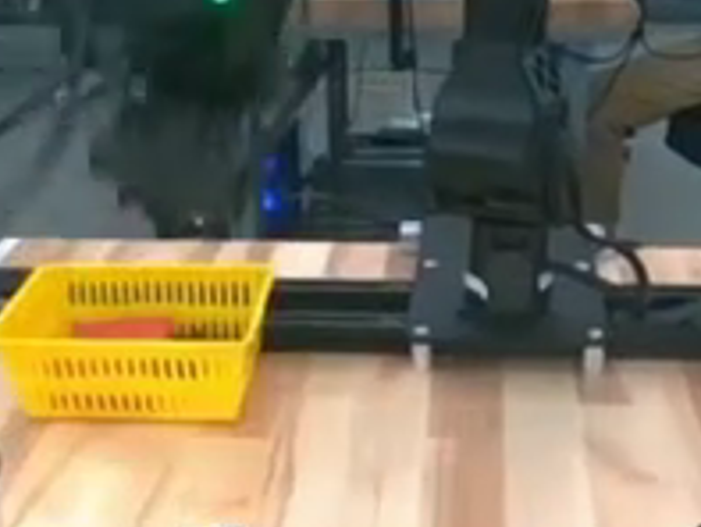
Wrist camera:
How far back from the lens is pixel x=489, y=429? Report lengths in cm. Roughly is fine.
65 cm.

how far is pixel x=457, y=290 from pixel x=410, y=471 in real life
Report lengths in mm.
177 mm.

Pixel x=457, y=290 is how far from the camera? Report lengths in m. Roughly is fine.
0.76 m.

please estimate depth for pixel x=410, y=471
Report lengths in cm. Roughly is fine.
61 cm.

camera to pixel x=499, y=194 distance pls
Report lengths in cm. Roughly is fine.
70 cm.

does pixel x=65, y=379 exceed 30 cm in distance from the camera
Yes.

